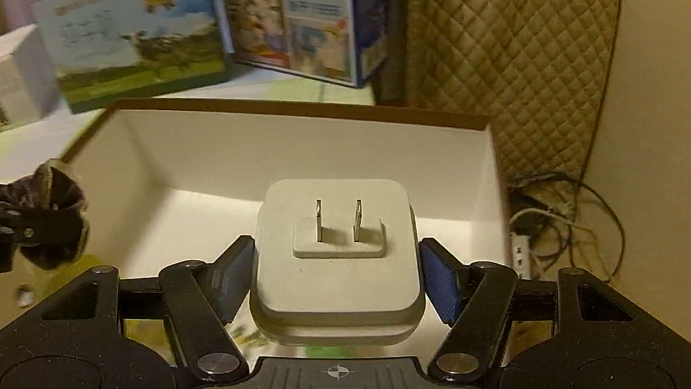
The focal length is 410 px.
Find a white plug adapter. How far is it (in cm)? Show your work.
Pixel: (337, 279)
Endpoints: (256, 262), (418, 262)
Size in the image = 418 − 256 = 162 px
Physical size ≈ 4.8 cm
Distance = focal length × physical size ÷ size in the image = 410 × 4.8 ÷ 162 = 12.1 cm
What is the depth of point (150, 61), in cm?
54.4
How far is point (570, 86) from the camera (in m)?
0.66
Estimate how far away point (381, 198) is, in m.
0.14
